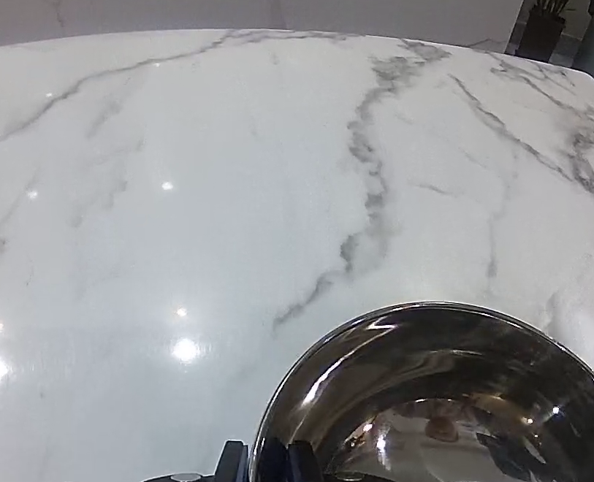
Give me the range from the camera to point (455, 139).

38.6 centimetres

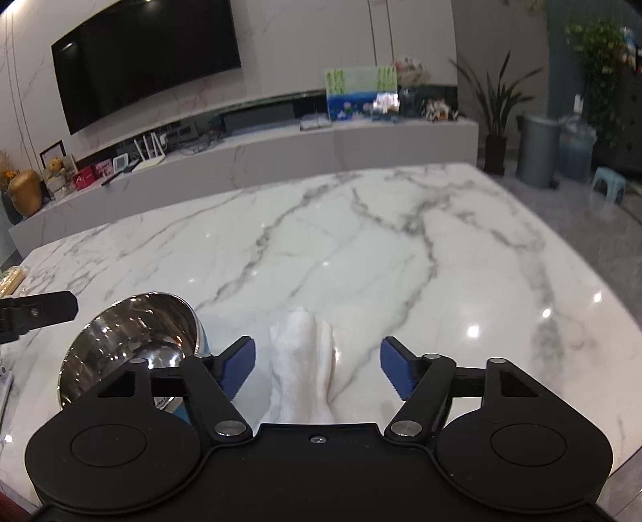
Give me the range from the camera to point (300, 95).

139.9 centimetres

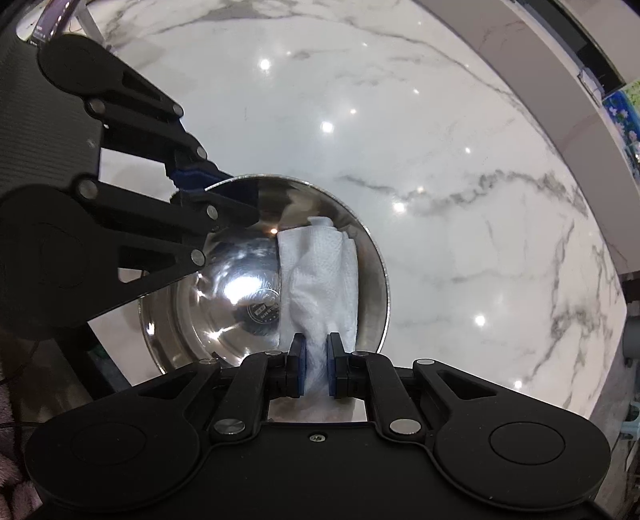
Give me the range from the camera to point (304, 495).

3.8 centimetres

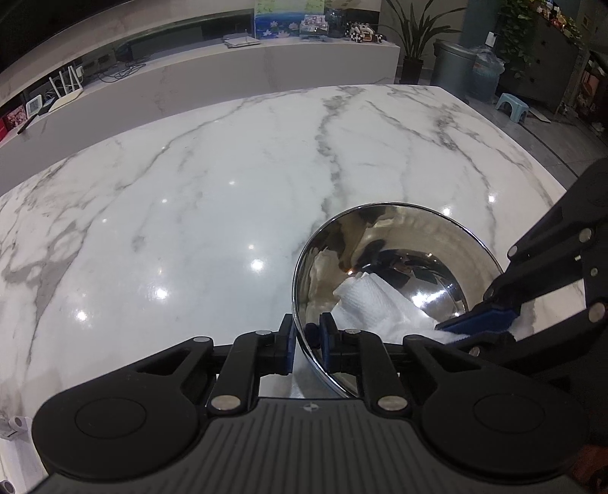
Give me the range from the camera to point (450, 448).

4.1 centimetres

